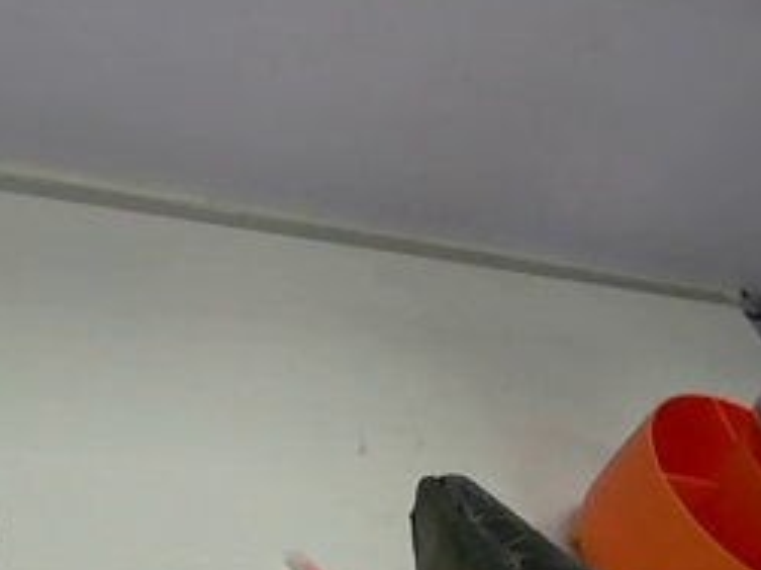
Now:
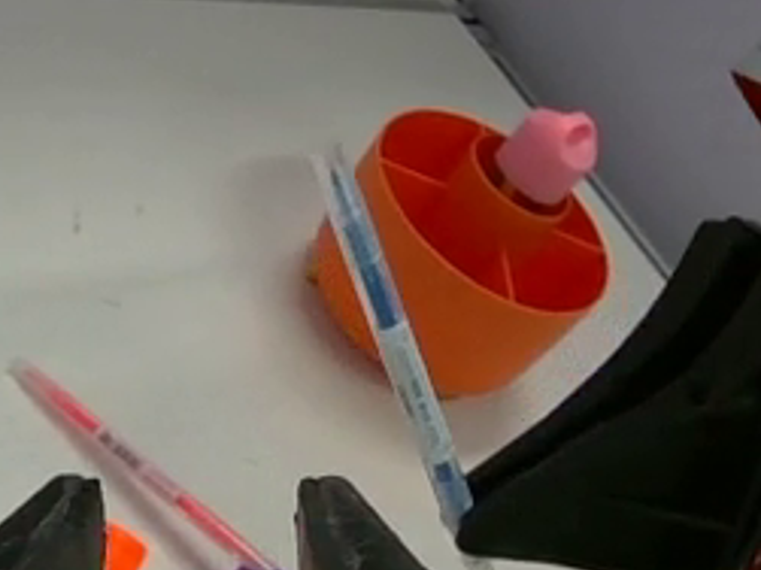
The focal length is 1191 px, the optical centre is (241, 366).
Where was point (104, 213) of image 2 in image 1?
[387, 441]
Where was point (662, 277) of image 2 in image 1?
out of view
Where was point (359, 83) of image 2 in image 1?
[637, 360]
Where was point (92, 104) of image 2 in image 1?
[387, 347]
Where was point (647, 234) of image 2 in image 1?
out of view
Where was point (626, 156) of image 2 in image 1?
out of view
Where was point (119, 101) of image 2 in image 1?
[412, 347]
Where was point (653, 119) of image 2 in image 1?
out of view
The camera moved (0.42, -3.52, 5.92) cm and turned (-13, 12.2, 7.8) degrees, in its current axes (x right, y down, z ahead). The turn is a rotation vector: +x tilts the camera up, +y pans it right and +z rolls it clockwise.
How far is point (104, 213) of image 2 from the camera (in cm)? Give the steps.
Match in image 1: (387, 441)
Lens distortion: small
Without the rotation = (387, 441) rotated by (13, -12.2, -7.8) degrees = (123, 166)
Shift in y = 166 - 213 = -47 px
Pixels from centre = 166 - 366 = -200 px
Depth = (focal length × move down - pixels from centre × move ahead) / shift = (1191 × (-3.52) - (-200) × 5.92) / (-47) = (-4192.32 - (-1184)) / (-47) = -3008.32 / (-47) = 64.0 cm
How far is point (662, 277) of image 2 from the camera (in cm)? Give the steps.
Match in image 1: out of view, so can't triangulate
Depth ≈ 90.1 cm
